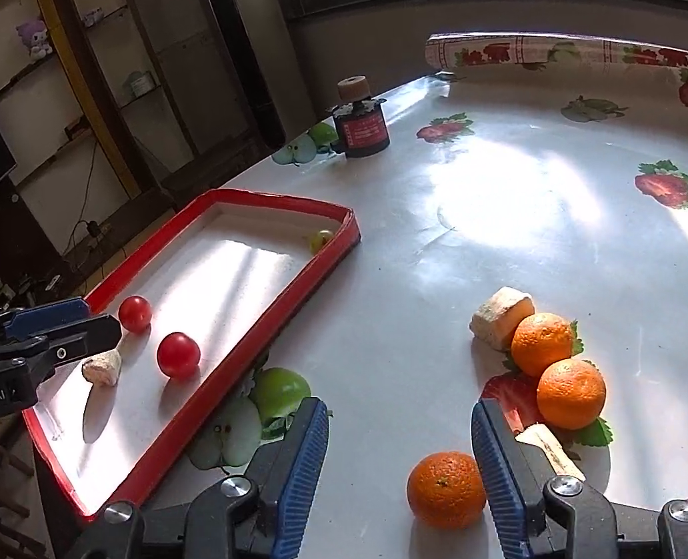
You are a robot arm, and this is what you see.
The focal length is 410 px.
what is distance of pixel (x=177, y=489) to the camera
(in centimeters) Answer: 21.8 centimeters.
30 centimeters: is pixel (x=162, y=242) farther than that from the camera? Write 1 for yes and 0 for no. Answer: 1
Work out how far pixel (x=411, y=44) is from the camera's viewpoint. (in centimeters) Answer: 152.7 centimeters.
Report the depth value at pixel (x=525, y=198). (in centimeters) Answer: 32.1 centimeters.
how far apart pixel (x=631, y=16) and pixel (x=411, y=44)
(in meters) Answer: 0.929 meters.
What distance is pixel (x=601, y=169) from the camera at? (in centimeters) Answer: 32.2 centimeters.
